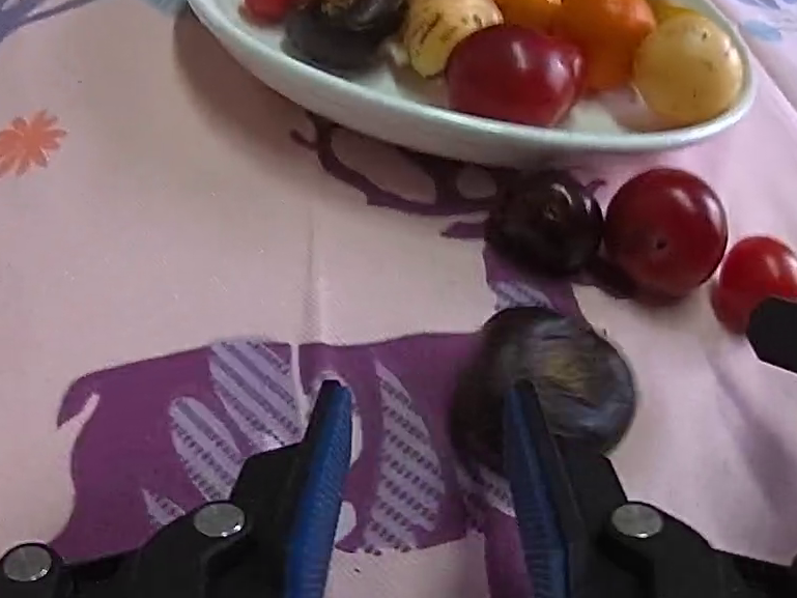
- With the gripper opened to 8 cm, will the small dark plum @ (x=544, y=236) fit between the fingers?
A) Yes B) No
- A
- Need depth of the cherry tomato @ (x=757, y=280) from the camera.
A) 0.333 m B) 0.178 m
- B
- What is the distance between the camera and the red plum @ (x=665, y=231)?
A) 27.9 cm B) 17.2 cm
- B
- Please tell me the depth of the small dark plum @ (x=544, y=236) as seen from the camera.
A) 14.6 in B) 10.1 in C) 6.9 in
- C
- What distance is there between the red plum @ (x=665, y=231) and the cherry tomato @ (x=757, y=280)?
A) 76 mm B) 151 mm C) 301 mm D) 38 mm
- D
